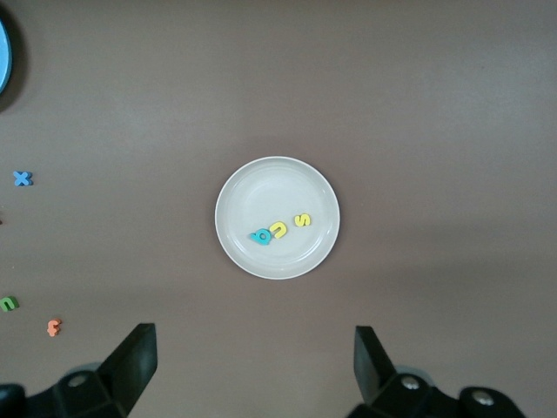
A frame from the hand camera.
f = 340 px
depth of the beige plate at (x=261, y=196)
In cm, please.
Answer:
It's about 55.0 centimeters away.
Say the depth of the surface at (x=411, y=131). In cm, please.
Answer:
Its depth is about 52.8 centimeters.
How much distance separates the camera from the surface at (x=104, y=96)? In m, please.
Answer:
About 0.541 meters.
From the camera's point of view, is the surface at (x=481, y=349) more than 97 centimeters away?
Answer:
no
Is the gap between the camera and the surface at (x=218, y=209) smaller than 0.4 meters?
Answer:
no
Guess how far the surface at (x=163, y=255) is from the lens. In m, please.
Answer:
Looks like 0.577 meters.
